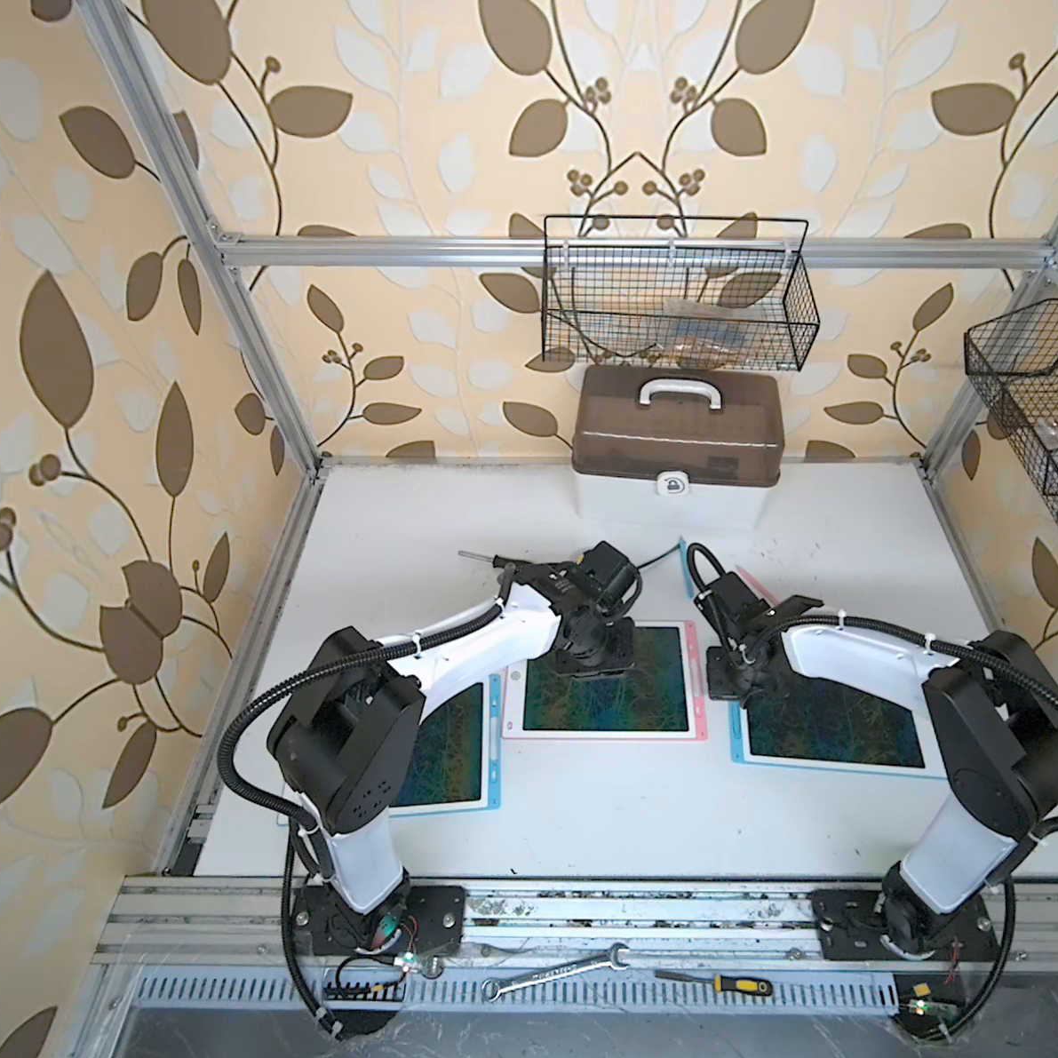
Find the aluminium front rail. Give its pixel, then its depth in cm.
(1047, 923), 77.4 cm
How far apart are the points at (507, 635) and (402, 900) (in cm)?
34.3
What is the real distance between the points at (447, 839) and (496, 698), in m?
0.20
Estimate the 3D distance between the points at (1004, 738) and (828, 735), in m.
0.45
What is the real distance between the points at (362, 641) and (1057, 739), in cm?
52.9
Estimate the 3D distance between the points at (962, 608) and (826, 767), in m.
0.37
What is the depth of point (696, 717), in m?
0.92
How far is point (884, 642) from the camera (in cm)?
57.4
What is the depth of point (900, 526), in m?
1.13
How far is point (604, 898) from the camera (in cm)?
78.5
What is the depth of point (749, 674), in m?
0.77
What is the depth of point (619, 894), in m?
0.79
